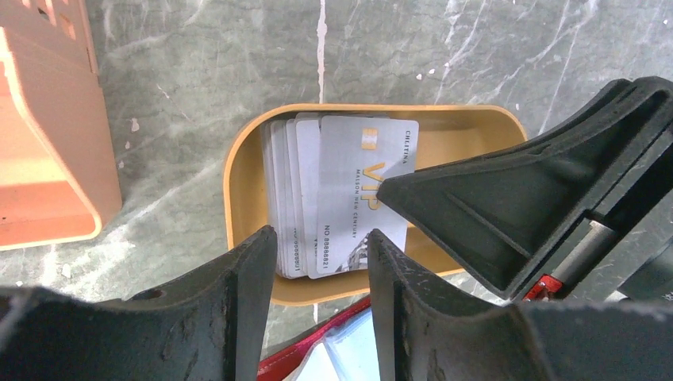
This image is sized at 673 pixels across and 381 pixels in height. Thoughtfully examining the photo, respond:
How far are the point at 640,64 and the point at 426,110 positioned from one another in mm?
270

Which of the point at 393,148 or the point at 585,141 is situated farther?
the point at 393,148

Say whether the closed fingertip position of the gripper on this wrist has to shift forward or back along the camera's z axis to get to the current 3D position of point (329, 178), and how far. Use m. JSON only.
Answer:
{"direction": "forward", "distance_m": 0.031}

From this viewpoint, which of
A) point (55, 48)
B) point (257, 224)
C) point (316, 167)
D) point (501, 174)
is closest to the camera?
point (55, 48)

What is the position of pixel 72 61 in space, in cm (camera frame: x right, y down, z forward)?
(-10.2, -5.1, 13.2)

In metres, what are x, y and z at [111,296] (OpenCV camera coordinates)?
(-0.122, 0.056, 0.184)

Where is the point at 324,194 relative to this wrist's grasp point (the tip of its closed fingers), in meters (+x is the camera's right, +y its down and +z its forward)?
(0.001, -0.016, 0.032)

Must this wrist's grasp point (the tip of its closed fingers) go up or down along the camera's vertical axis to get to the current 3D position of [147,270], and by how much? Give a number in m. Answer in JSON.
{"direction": "down", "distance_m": 0.026}

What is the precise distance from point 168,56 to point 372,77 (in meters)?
0.117

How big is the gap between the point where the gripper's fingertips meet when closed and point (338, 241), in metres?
0.042

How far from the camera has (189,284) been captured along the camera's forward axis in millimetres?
83

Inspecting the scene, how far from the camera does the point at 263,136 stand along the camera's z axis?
176mm

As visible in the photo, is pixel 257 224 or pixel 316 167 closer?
pixel 316 167

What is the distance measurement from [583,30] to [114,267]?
37.8cm

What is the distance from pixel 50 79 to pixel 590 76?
0.364 meters

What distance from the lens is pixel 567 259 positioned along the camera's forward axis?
0.136 meters

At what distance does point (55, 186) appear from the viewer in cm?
16.4

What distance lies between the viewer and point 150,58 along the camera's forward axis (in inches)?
6.76

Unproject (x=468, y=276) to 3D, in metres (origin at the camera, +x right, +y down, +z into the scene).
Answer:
(0.108, 0.068, 0.277)

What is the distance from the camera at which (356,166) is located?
0.183m

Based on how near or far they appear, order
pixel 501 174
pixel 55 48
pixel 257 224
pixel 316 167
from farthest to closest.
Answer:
pixel 257 224, pixel 316 167, pixel 501 174, pixel 55 48

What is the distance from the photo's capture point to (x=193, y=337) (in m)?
0.063

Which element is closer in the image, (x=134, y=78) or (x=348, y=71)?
(x=134, y=78)

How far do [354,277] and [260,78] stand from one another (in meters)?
0.125

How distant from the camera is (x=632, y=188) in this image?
13.0 cm

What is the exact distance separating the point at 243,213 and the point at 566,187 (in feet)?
0.491

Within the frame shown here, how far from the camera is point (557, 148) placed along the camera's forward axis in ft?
0.436
